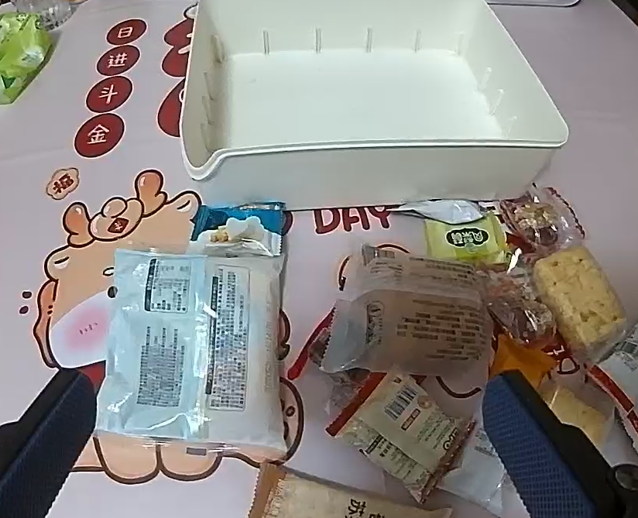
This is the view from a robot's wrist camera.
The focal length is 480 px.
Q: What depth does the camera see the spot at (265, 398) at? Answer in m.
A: Approx. 0.293 m
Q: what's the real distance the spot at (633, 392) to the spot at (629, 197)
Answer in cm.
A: Approx. 22.7 cm
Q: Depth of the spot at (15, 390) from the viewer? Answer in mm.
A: Approx. 302 mm
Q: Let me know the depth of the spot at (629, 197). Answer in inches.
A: Approx. 16.7 in
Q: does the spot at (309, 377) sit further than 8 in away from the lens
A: Yes
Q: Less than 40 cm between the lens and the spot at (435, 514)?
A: Yes
